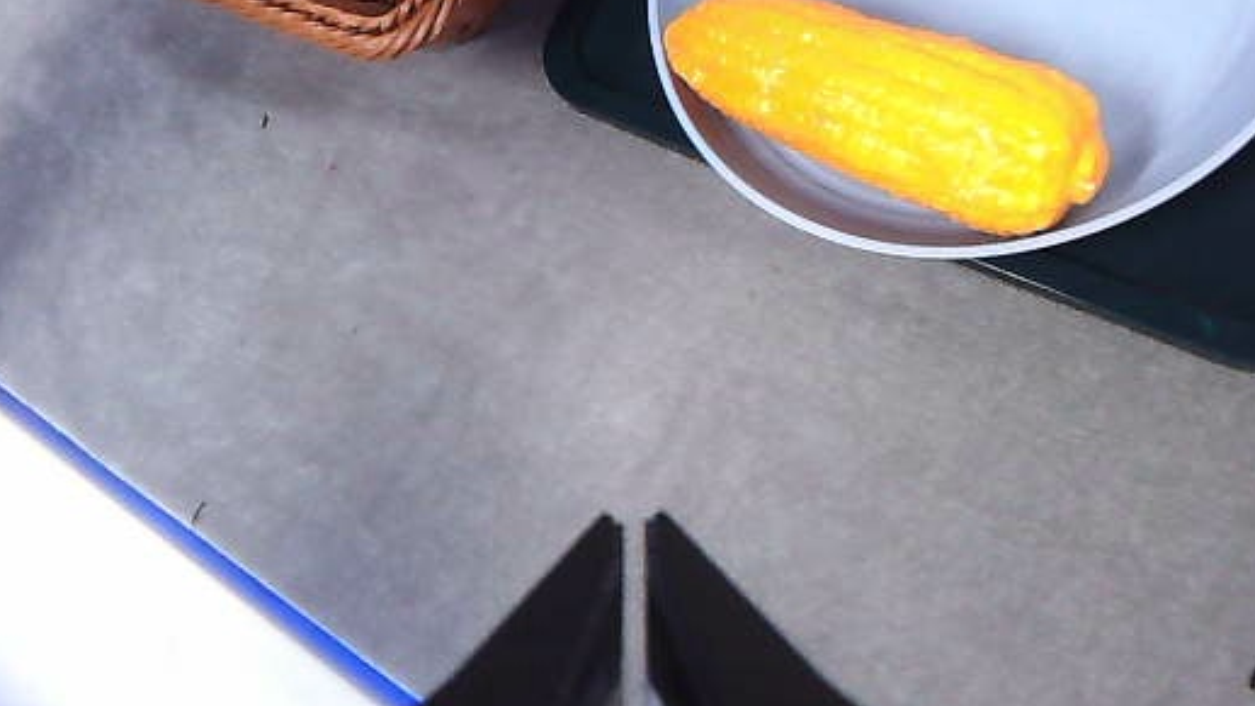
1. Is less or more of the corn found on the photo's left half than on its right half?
less
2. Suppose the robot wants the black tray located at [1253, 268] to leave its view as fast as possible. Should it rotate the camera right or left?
left
